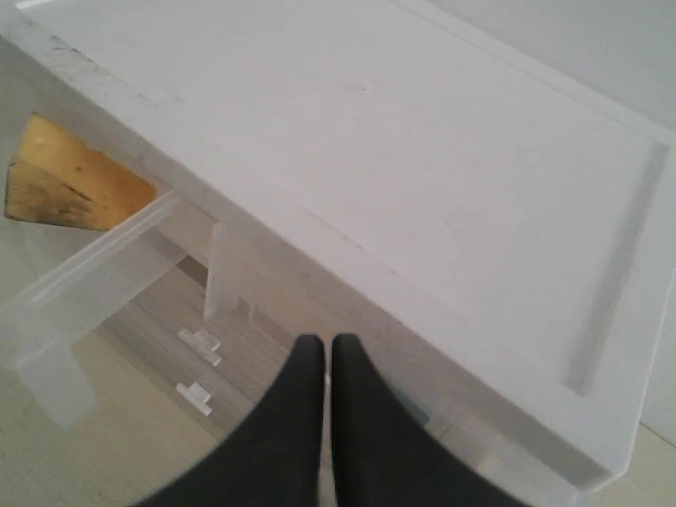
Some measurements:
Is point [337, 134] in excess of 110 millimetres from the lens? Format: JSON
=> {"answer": true}
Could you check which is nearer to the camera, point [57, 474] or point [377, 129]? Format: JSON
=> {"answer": "point [377, 129]"}
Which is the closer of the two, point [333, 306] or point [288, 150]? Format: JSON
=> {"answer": "point [333, 306]"}
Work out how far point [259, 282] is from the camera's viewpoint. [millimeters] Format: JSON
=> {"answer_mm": 231}
